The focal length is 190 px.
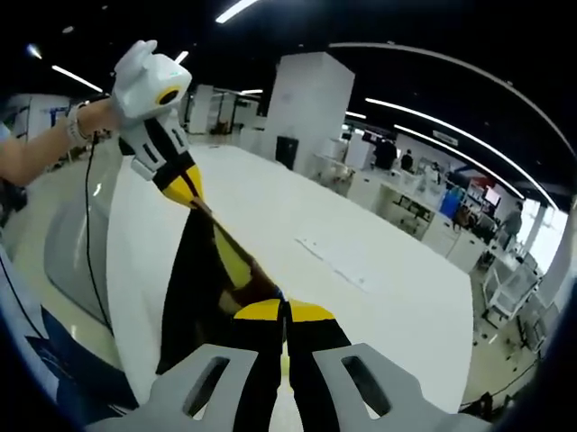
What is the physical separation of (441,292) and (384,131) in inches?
243.40

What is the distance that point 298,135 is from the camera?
9.604 ft

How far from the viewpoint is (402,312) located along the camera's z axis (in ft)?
1.322

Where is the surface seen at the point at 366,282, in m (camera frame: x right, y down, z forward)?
(0.239, 0.196, 0.502)

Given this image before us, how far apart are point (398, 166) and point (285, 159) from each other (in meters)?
3.847

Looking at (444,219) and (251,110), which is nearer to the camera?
(444,219)

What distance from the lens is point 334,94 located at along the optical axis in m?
2.751

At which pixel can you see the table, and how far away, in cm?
(361, 288), 47.6 cm

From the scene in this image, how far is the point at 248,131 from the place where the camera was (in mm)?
2200

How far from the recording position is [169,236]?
1.612 ft

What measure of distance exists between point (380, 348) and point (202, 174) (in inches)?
43.59

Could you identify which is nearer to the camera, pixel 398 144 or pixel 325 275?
pixel 325 275

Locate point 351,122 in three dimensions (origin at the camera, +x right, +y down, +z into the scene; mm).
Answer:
(2271, -3209, 5737)

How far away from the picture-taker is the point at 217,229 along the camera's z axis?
179 millimetres

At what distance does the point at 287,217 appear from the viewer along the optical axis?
29.89 inches

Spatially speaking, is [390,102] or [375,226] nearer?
[375,226]

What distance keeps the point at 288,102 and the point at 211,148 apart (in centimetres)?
192.7

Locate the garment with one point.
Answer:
(203, 292)

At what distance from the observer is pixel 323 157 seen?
2.611 meters
